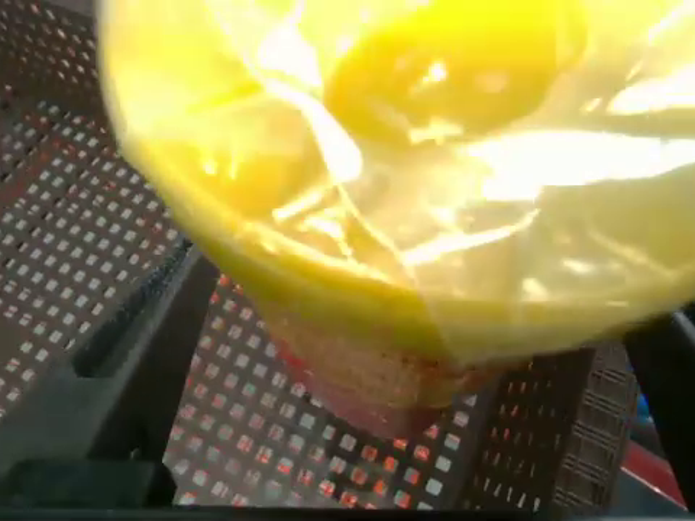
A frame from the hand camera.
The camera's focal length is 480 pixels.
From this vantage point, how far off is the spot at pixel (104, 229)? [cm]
Estimated at 26.7 cm.
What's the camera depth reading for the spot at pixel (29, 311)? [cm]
Looks like 25.2 cm.
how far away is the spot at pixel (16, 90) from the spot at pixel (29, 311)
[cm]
approx 15.4 cm
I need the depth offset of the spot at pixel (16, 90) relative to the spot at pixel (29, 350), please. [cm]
6.6 cm farther.
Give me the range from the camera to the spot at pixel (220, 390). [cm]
The camera is 23.2 cm from the spot at pixel (220, 390).
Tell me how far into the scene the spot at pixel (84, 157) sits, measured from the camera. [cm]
28.8 cm from the camera.
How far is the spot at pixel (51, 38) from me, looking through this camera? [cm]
The spot at pixel (51, 38) sits about 26.2 cm away.
